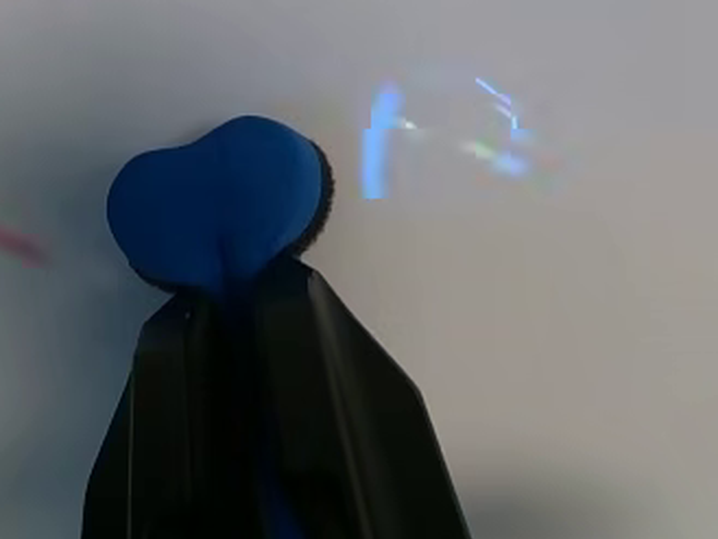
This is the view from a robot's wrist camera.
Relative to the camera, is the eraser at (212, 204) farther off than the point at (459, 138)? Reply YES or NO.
NO

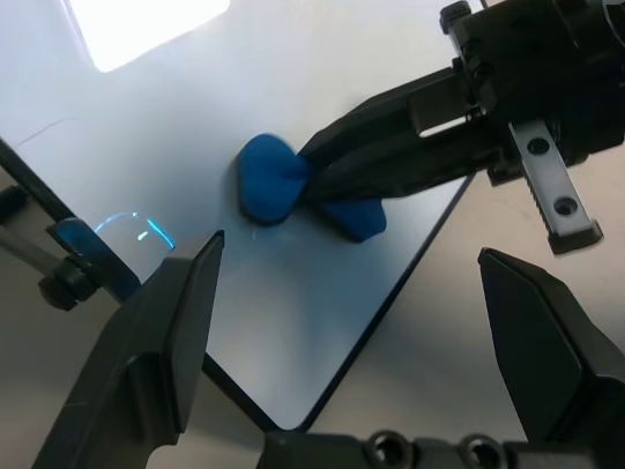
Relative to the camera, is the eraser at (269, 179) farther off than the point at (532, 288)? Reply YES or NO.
YES

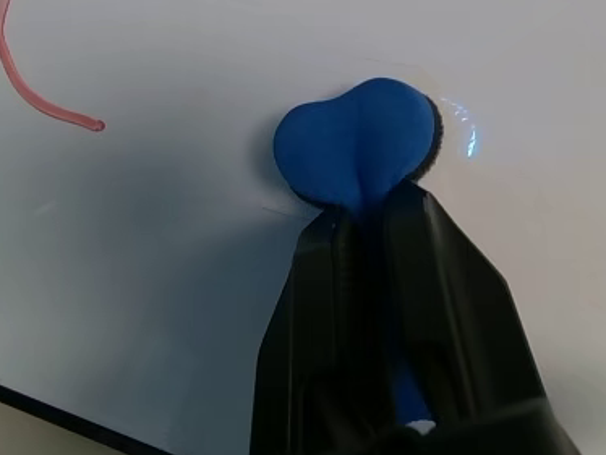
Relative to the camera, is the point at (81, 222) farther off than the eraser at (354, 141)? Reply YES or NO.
YES

